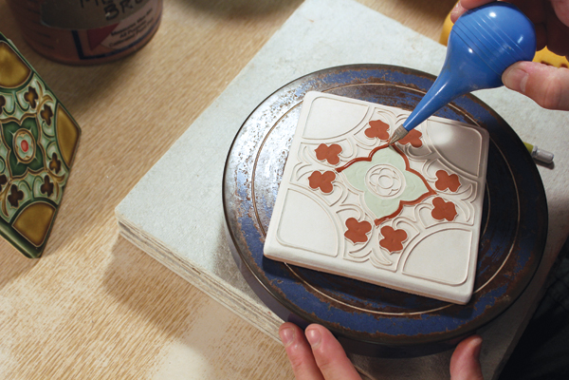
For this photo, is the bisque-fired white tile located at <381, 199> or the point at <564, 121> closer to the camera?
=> the bisque-fired white tile located at <381, 199>
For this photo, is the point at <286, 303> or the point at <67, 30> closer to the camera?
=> the point at <286, 303>
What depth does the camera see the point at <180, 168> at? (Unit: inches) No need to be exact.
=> 23 inches
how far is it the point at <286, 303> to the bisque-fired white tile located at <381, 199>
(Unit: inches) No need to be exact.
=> 4 inches
